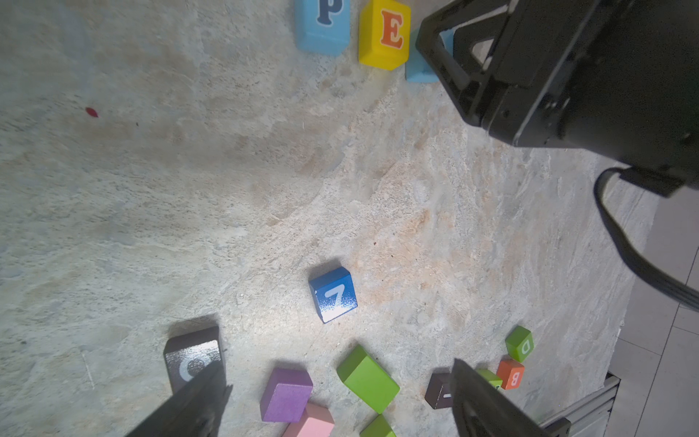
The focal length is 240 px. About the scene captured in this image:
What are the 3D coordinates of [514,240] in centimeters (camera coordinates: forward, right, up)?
(27.7, 19.9, -1.1)

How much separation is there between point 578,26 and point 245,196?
16.8cm

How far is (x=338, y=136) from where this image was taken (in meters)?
0.169

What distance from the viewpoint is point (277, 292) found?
0.568 feet

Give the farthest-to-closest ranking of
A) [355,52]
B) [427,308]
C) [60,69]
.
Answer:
[427,308] > [355,52] > [60,69]

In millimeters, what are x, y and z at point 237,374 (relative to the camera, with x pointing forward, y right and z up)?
(173, -72, -95)

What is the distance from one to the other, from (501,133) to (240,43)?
0.473ft

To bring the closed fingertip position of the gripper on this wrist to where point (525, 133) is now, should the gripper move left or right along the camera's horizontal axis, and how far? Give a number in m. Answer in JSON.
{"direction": "right", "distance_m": 0.086}

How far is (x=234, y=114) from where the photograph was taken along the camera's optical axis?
14.1cm

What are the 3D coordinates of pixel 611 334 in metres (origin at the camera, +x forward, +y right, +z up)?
(0.463, 0.516, -0.184)

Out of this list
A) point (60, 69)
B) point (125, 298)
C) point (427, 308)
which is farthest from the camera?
point (427, 308)

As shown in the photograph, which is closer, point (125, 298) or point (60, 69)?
point (60, 69)

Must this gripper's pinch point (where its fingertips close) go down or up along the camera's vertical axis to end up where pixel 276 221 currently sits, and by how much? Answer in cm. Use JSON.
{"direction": "up", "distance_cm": 5.5}

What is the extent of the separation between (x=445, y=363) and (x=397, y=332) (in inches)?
3.46

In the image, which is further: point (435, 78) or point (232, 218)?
point (435, 78)

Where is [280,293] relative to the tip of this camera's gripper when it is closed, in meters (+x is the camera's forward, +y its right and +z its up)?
(0.079, -0.042, 0.008)

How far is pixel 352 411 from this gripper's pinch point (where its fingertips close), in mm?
168

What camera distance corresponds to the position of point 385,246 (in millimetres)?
204

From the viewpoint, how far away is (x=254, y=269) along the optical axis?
6.43 inches

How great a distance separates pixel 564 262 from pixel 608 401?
0.444 metres

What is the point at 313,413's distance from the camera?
0.194 metres

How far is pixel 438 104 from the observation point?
198 mm

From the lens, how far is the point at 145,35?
0.119 metres

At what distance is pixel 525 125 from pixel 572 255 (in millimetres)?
341

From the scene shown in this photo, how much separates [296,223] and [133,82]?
0.354 feet

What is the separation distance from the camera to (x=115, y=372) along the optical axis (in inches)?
5.58

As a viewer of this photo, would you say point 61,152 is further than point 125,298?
No
